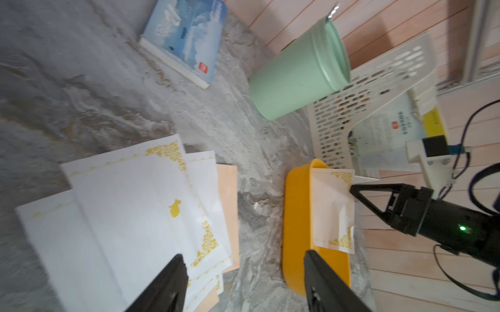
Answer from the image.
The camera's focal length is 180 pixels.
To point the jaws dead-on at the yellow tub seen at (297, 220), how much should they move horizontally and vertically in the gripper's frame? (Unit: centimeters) 8.9 centimeters right, then 13.4 centimeters down
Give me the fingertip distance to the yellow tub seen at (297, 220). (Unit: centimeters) 22.8 centimeters
